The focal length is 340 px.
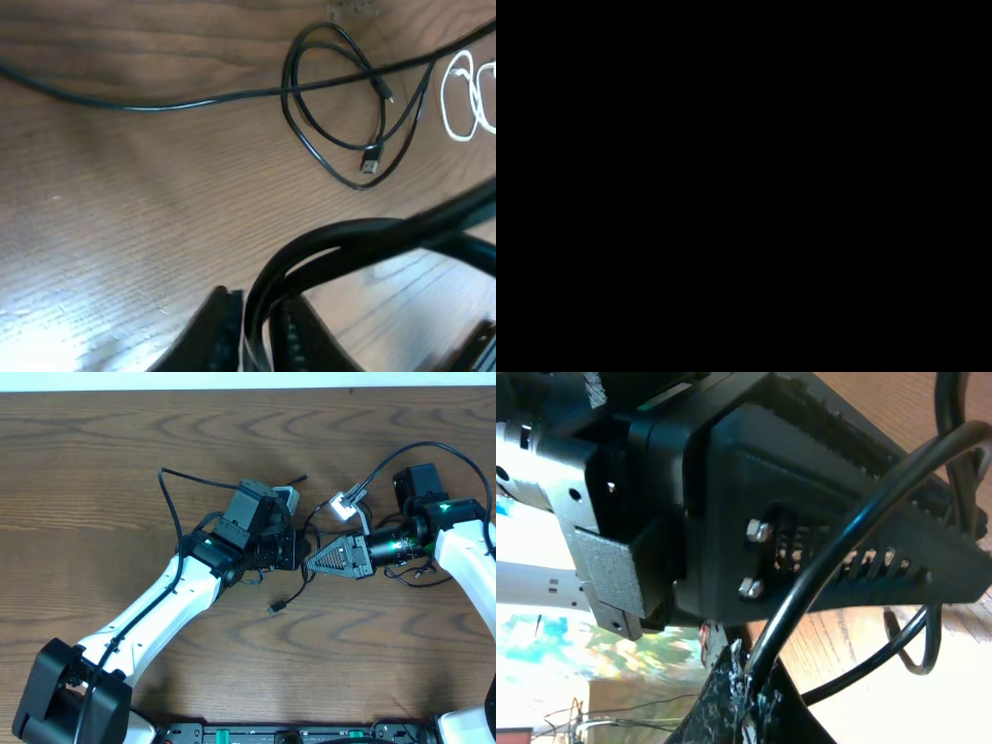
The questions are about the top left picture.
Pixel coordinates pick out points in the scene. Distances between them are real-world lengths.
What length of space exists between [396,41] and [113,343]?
39.5cm

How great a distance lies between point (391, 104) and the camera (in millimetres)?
361

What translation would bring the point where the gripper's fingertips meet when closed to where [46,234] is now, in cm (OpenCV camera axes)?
(-11.0, -0.8, 8.7)

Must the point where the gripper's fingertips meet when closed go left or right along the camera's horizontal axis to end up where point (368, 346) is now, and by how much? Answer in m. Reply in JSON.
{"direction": "right", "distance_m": 0.117}

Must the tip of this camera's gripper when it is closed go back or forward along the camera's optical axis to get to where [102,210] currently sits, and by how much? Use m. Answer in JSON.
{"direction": "forward", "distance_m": 0.103}

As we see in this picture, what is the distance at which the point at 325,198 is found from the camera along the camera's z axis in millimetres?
300

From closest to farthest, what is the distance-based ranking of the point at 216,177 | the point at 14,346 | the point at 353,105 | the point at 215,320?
the point at 215,320, the point at 14,346, the point at 216,177, the point at 353,105

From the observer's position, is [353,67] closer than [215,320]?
No

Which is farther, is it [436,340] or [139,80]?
[436,340]

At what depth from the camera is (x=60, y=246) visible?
0.608 ft

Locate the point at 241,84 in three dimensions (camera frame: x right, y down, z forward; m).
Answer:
(-0.005, -0.076, 0.255)

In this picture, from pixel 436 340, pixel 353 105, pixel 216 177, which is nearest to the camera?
pixel 216 177

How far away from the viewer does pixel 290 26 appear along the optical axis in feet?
0.934

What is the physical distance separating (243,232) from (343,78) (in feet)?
0.594

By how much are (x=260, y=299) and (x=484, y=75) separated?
586mm

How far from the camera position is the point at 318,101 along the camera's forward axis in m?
0.299

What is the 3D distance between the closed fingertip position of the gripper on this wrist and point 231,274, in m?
0.152

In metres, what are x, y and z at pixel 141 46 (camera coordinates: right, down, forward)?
(-0.068, -0.088, 0.214)

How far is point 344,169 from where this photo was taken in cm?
31.6

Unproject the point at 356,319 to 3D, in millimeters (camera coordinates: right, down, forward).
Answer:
(105, 129, 318)

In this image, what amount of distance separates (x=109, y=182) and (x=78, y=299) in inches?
2.69

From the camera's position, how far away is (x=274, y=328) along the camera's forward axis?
70 mm

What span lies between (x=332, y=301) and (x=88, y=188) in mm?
223

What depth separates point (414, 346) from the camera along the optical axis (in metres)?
0.369

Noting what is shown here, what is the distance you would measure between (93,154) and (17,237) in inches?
2.27

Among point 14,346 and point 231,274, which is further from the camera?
point 231,274

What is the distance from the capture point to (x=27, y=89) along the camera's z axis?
0.589ft
